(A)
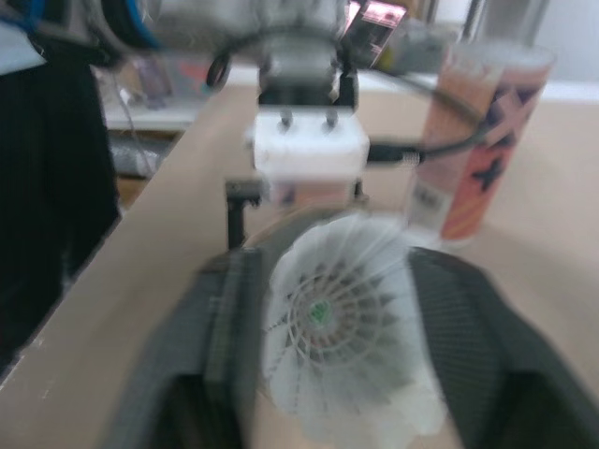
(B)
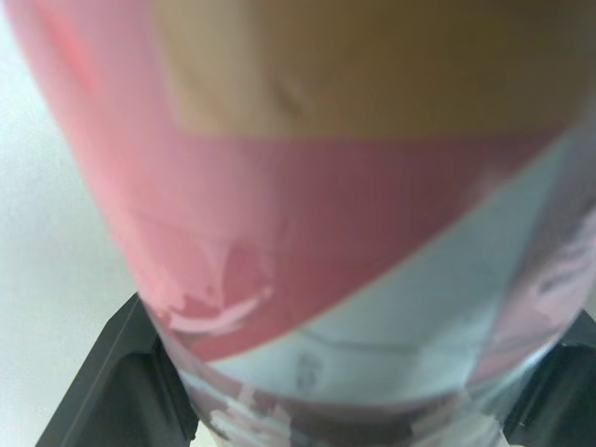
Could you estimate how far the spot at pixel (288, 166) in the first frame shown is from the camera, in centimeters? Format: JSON {"estimate_cm": 15.8}
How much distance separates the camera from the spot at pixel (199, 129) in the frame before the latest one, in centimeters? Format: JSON {"estimate_cm": 46.5}
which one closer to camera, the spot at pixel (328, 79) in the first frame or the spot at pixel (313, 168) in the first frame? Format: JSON {"estimate": "spot at pixel (313, 168) in the first frame"}
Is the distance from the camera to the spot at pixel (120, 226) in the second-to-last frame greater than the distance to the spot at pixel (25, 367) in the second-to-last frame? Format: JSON {"estimate": true}
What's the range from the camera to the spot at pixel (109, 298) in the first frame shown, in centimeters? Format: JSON {"estimate_cm": 24.8}
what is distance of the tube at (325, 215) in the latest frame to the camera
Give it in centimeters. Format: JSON {"estimate_cm": 5.0}
